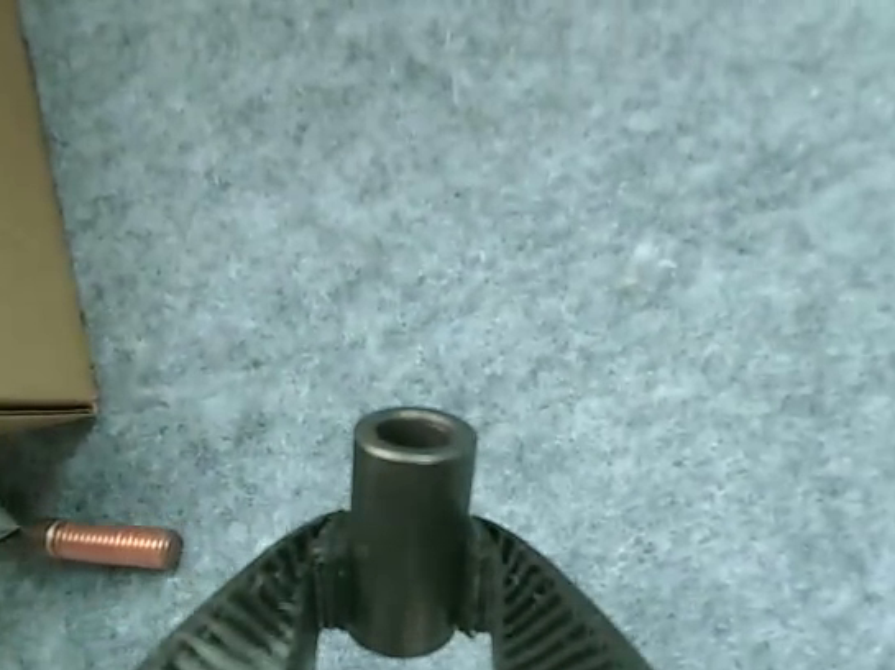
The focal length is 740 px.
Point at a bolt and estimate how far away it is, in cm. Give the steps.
Location: (110, 544)
Edge pixels: (42, 539), (181, 551)
Apparent size = sqrt((181 - 42)^2 + (551 - 539)^2) = 140 px
Real size ≈ 3.5 cm
Distance from the camera = focal length * real size / apparent size = 740 * 3.5 / 140 = 18.5 cm
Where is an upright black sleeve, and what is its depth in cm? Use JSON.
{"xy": [406, 495], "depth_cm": 10.2}
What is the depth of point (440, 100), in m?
0.17
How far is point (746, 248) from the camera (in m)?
0.15
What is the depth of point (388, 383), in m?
0.17
